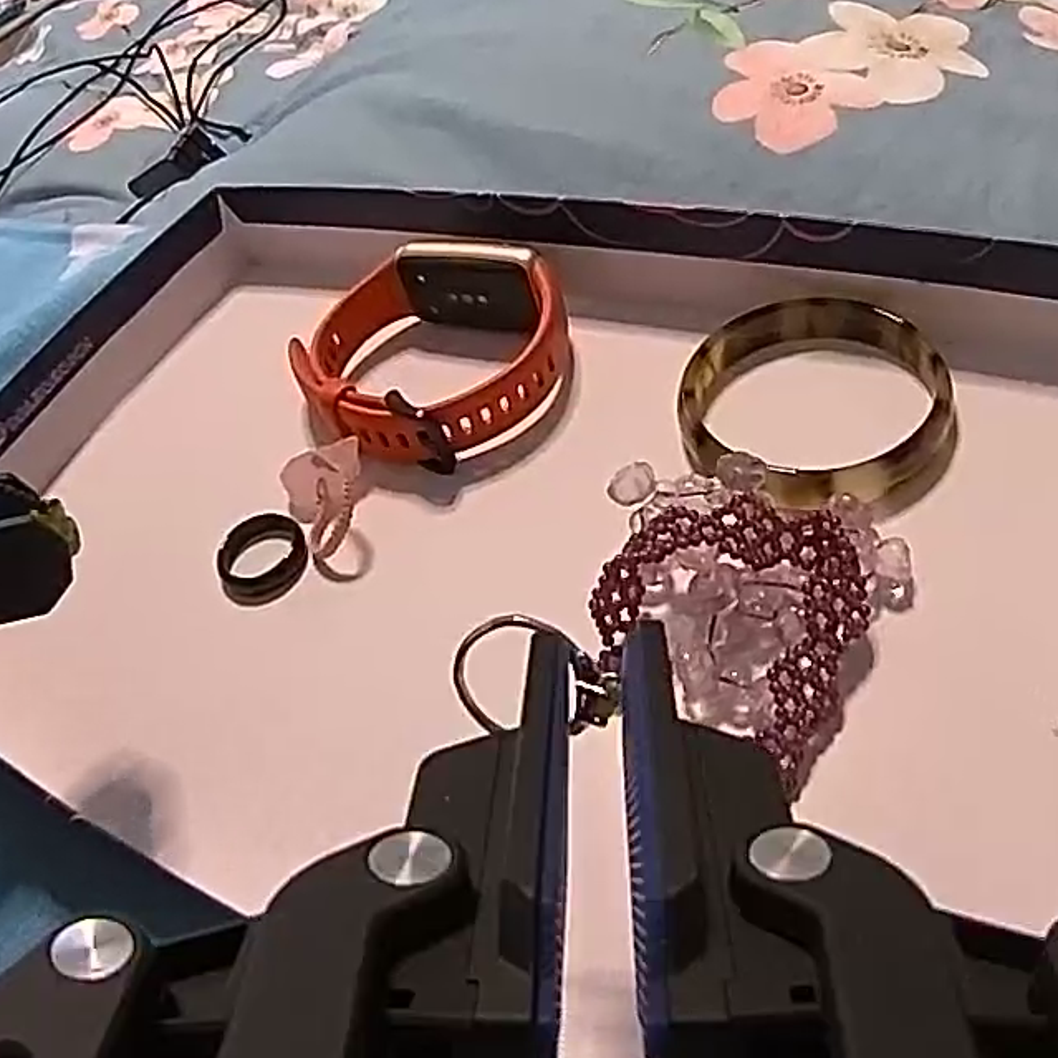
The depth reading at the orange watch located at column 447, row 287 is 267 millimeters.
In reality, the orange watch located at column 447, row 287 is 65 millimeters wide.
